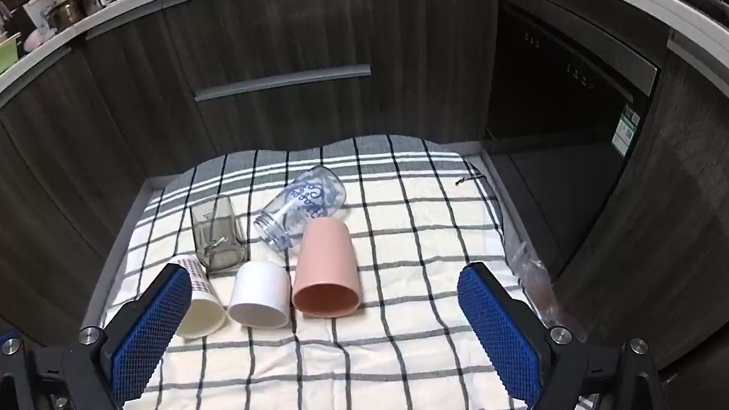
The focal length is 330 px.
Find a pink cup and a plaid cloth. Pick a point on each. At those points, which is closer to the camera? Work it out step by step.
Pink cup: pixel (329, 293), depth ≈ 35.9 cm
Plaid cloth: pixel (391, 398), depth ≈ 26.8 cm
Comparison: 26.8 < 35.9
Closer to the camera: plaid cloth
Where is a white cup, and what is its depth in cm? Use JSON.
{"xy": [261, 285], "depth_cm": 33.0}
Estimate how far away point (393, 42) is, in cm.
90.6
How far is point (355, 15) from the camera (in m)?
0.855
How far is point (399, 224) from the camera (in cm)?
44.0
